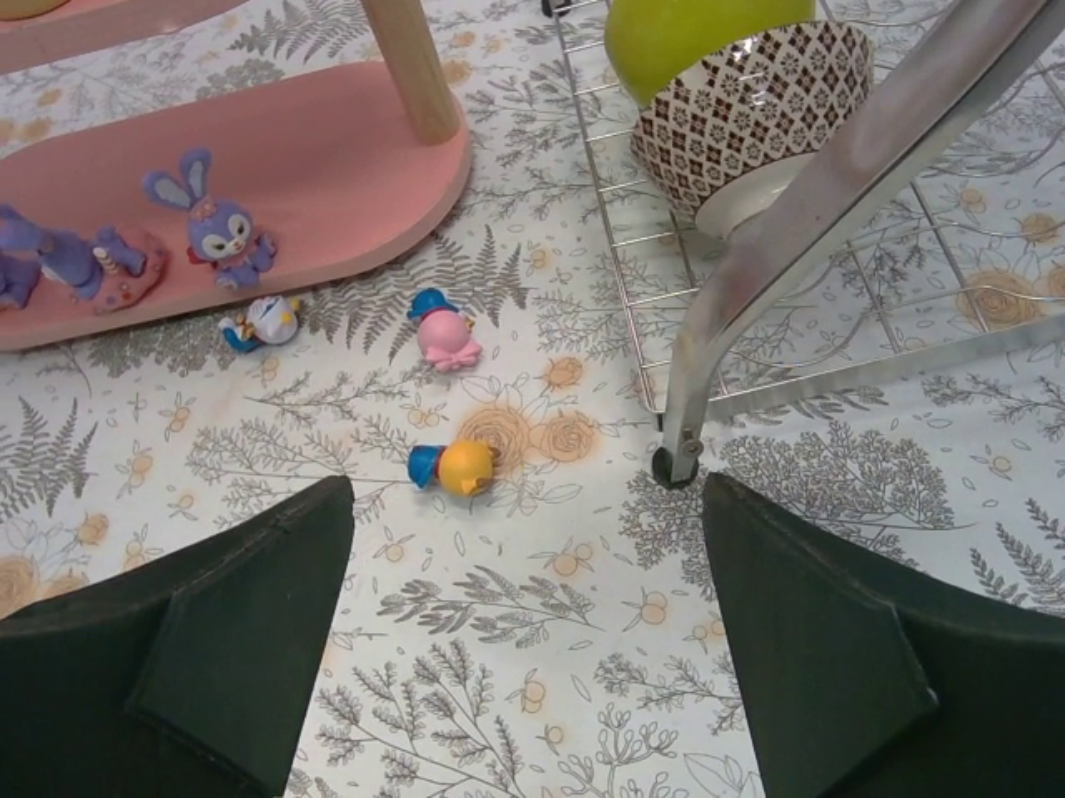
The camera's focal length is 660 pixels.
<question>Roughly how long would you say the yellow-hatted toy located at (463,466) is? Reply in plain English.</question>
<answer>Physically, the yellow-hatted toy located at (463,466) is about 4.4 centimetres in length.</answer>
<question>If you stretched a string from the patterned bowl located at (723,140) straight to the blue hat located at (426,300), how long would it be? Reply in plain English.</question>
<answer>A straight line from the patterned bowl located at (723,140) to the blue hat located at (426,300) would be 18.0 centimetres long.</answer>
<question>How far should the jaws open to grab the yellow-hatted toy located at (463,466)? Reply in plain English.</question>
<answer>Side to side, the width of the yellow-hatted toy located at (463,466) is about 2.5 centimetres.</answer>
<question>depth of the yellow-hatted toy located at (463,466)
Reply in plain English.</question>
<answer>The distance between the lens and the yellow-hatted toy located at (463,466) is 32.4 centimetres.</answer>
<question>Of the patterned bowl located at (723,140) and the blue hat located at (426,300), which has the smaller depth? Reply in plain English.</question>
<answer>In the comparison between the patterned bowl located at (723,140) and the blue hat located at (426,300), the closer to the camera is the patterned bowl.</answer>
